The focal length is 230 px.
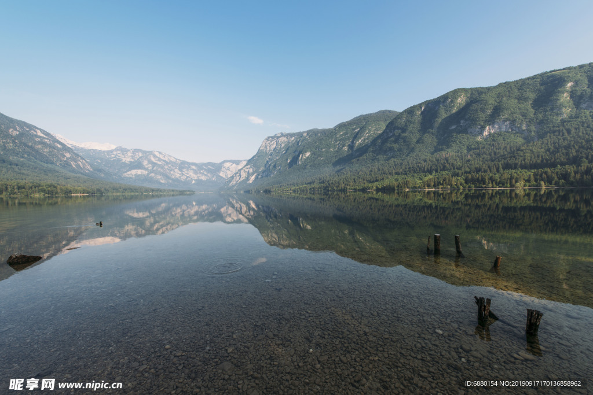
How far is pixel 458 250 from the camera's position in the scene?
89.2 ft

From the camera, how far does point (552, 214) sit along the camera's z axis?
53406 mm

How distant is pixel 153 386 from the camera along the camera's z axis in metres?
9.60

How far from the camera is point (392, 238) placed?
3603 cm

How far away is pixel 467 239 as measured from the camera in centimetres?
3475

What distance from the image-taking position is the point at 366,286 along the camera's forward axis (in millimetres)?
19578

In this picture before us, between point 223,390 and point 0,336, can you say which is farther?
point 0,336

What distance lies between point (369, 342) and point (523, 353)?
7.30 meters

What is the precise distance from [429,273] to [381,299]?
830 cm

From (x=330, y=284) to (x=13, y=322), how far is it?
70.7 feet

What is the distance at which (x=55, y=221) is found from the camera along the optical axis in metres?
58.2

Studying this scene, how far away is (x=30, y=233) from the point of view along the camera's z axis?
42.3 meters

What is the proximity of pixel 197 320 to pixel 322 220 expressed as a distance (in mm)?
46512

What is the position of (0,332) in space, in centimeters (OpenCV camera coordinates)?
(-1731, 792, 1349)

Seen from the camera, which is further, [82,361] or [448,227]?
[448,227]

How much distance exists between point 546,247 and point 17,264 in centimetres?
6250

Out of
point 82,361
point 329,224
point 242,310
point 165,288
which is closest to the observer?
point 82,361

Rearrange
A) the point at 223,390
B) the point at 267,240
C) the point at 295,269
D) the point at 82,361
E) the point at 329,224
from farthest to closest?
the point at 329,224 → the point at 267,240 → the point at 295,269 → the point at 82,361 → the point at 223,390

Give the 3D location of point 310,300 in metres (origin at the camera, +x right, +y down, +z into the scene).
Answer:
(1.07, 7.76, 17.38)

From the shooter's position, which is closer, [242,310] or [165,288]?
[242,310]

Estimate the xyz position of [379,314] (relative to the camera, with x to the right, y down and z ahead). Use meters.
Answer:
(5.49, 7.72, 15.24)

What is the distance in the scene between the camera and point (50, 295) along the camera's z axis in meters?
18.3

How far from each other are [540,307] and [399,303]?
898 centimetres
